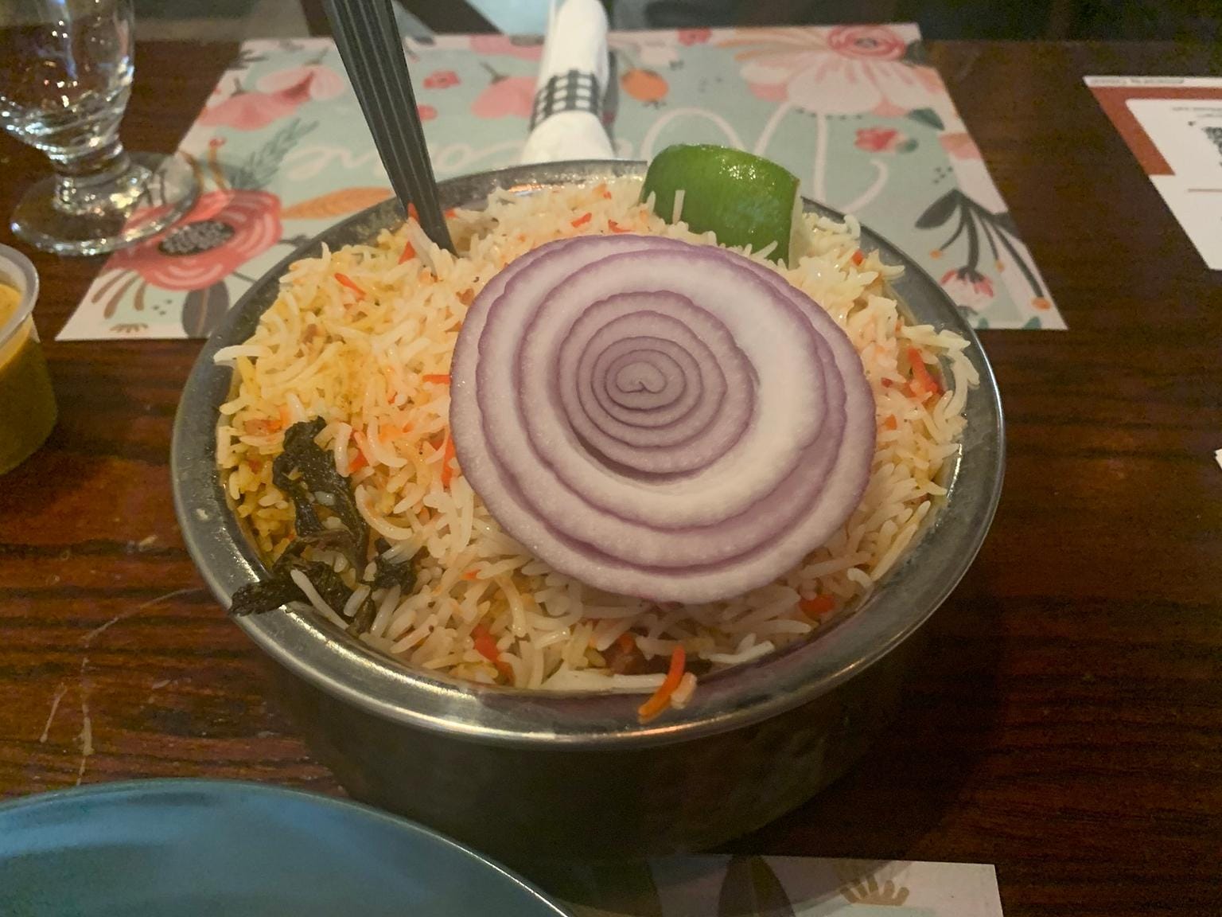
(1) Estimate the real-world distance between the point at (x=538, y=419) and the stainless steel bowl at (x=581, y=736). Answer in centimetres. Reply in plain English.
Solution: The distance of the point at (x=538, y=419) from the stainless steel bowl at (x=581, y=736) is about 6.4 cm.
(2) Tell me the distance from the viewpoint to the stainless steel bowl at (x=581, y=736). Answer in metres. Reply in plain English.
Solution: Along the camera's viewing axis, the stainless steel bowl at (x=581, y=736) is 0.226 m out.
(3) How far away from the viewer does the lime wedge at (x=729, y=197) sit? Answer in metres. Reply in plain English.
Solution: In camera coordinates, the lime wedge at (x=729, y=197) has a depth of 0.320 m.
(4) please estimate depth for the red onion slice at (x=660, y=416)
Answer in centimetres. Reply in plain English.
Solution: The depth of the red onion slice at (x=660, y=416) is 25.3 cm.
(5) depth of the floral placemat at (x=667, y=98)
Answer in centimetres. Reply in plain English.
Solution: Relative to the camera, the floral placemat at (x=667, y=98) sits at a depth of 53.5 cm.
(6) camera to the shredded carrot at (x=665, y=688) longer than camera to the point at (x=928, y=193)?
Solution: No.
